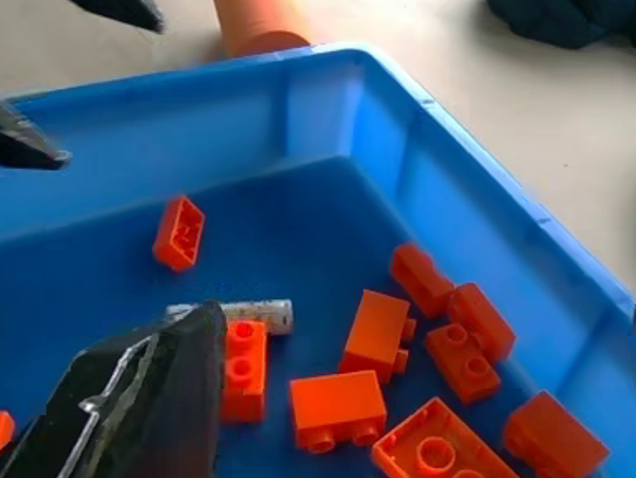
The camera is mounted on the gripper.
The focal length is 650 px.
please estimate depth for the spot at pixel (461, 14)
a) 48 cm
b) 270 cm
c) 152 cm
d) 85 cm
a

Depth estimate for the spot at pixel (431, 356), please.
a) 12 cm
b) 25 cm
b

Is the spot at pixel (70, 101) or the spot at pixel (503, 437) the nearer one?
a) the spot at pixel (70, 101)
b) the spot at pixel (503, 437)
b

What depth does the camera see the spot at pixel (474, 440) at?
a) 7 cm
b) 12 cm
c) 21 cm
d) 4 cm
c

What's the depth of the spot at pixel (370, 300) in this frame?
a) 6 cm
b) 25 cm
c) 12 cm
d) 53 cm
b

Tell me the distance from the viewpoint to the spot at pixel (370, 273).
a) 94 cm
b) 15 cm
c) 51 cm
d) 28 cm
d

